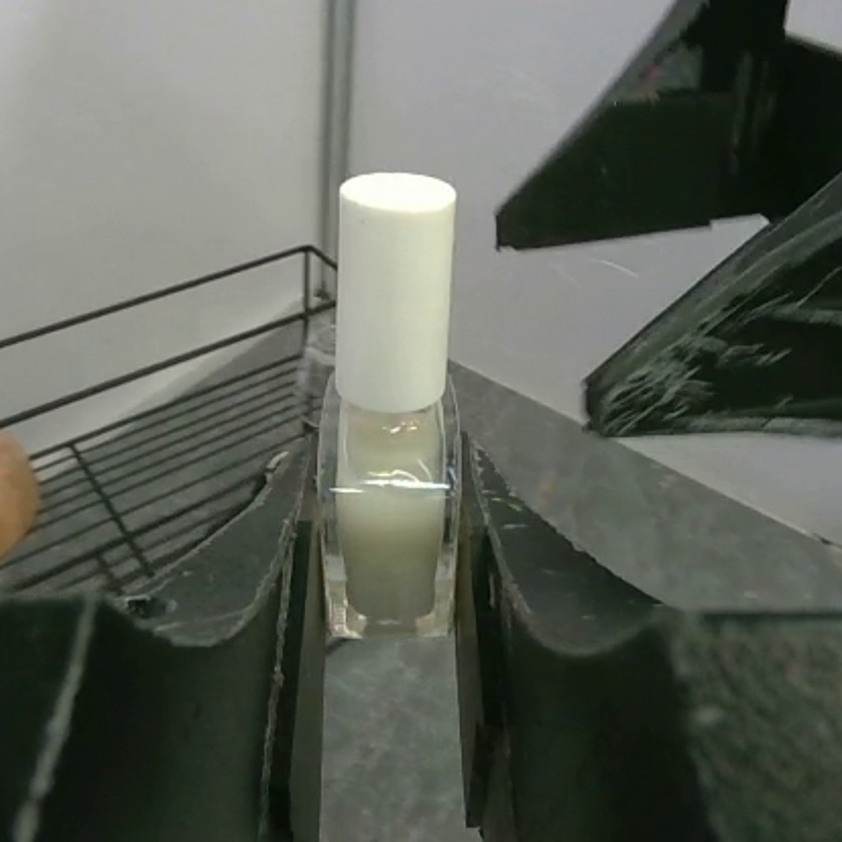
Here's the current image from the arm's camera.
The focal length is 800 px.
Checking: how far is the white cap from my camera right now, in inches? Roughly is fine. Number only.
4
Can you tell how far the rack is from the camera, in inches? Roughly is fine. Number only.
29
